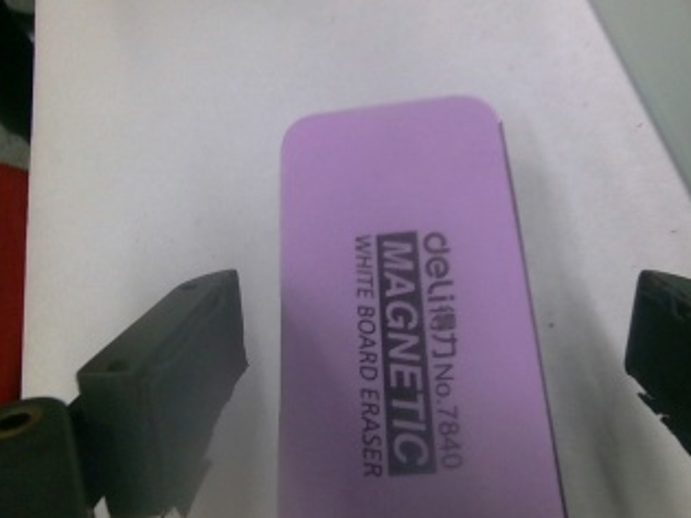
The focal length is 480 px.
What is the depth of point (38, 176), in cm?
14.9
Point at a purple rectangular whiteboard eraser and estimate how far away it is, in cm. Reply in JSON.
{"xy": [417, 442], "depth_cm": 8.5}
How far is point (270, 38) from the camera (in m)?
0.157
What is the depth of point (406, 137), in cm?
10.7
